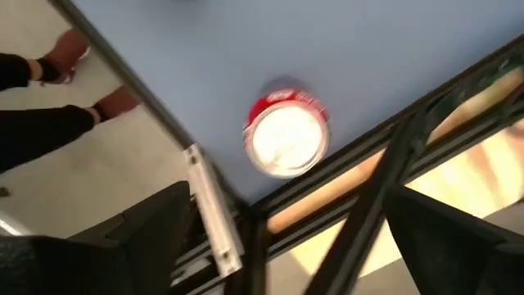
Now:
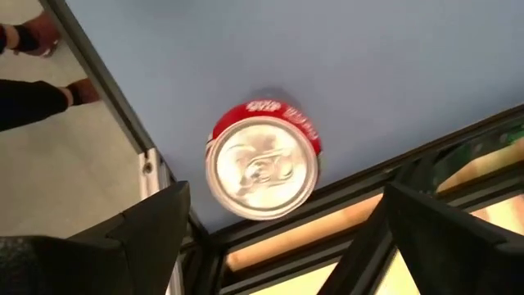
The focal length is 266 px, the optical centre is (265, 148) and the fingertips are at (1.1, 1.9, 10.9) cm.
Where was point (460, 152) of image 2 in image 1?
[446, 101]
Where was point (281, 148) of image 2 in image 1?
[298, 123]
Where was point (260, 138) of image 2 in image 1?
[282, 119]
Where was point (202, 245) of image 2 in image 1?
[246, 216]
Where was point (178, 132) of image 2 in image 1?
[212, 126]
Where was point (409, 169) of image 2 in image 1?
[404, 124]
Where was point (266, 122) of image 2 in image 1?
[284, 106]
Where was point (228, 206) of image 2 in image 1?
[266, 173]
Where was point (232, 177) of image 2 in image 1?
[266, 151]
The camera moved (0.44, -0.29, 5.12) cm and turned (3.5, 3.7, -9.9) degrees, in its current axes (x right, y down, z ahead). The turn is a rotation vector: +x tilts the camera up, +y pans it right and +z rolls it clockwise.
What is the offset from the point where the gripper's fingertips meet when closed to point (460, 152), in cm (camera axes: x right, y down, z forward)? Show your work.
Same point in image 1: (446, 101)
Lens distortion: small
Corrected for the turn = (446, 101) rotated by (-3.5, -3.7, 9.9) degrees = (425, 148)
Shift in x = 425 - 460 = -35 px
Pixels from centre = 425 - 265 = 160 px
Depth = (focal length * move right - pixels from centre * move ahead) / shift = (266 * 0.44 - 160 * 5.12) / (-35) = (117.04 - 819.2) / (-35) = -702.16 / (-35) = 20.1 cm
Right of the camera ≈ 15.0 cm
Down from the camera ≈ 0.3 cm
From the fingertips = (right, down, depth) - fingertips = (15.0, 0.3, 20.1) - (1.1, 1.9, 10.9) = (13.9, -1.6, 9.2) cm
Would closing now pinch that exact spot? no
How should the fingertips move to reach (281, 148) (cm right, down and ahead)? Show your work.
Same point in image 1: (298, 123)
Lens distortion: small
Corrected for the turn = (298, 123) rotated by (-3.5, -3.7, 9.9) degrees = (283, 144)
Shift in y = 144 - 148 = -4 px, too small to triangulate
Depth ≈ 12.2 cm
Right of the camera = (x - centre x) * depth / focal length = (281 - 265) * 12.2 / 266 = 0.7 cm
Down from the camera = (y - centre y) * depth / focal length = (148 - 148) * 12.2 / 266 = 0.0 cm
From the fingertips = (right, down, depth) - fingertips = (0.7, 0.0, 12.2) - (1.1, 1.9, 10.9) = (-0.4, -1.9, 1.3) cm
Would closing now pinch that exact spot? no
